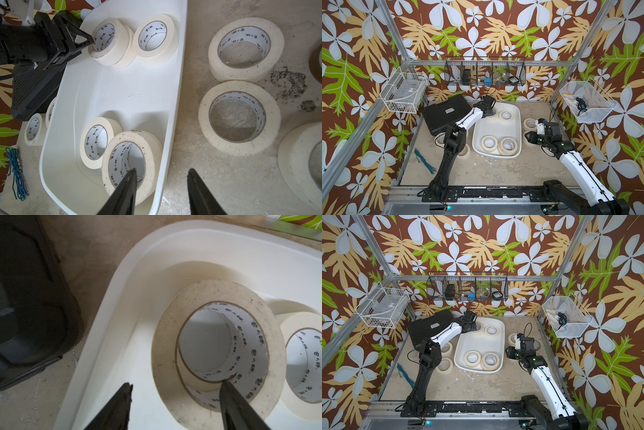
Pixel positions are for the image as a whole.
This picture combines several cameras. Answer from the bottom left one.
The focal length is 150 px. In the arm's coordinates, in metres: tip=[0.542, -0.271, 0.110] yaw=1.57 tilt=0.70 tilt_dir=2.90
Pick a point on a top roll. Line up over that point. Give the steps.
Top roll: at (219, 292)
Spot straight below the gripper: (175, 384)
Error right in the picture ≈ 0.037 m
Error up in the picture ≈ 0.067 m
Picture right, in the arm's axes = (cos(yaw), sin(yaw)) = (cos(1.57), sin(1.57)) = (0.001, 1.000)
Picture up, in the arm's axes = (-sin(yaw), cos(yaw)) = (-1.000, 0.001)
Move = error right × picture right + error up × picture up = 0.037 × (0.001, 1.000) + 0.067 × (-1.000, 0.001) = (-0.067, 0.037) m
Goal = tip + move = (0.542, -0.271) + (-0.067, 0.037) = (0.475, -0.234) m
Distance to move = √((-0.067)² + 0.037²) = 0.077 m
Lined up already (within 0.02 m)? 0.077 ≥ 0.02, so no
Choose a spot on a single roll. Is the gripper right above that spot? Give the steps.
Single roll: at (306, 320)
Spot straight below the gripper: (175, 384)
Error right in the picture ≈ 0.168 m
Error up in the picture ≈ 0.051 m
Picture right, in the arm's axes = (cos(yaw), sin(yaw)) = (cos(1.57), sin(1.57)) = (0.001, 1.000)
Picture up, in the arm's axes = (-sin(yaw), cos(yaw)) = (-1.000, 0.001)
Move = error right × picture right + error up × picture up = 0.168 × (0.001, 1.000) + 0.051 × (-1.000, 0.001) = (-0.051, 0.168) m
Goal = tip + move = (0.542, -0.271) + (-0.051, 0.168) = (0.491, -0.103) m
Distance to move = √((-0.051)² + 0.168²) = 0.176 m
Lined up (within 0.02 m)? 0.176 ≥ 0.02, so no
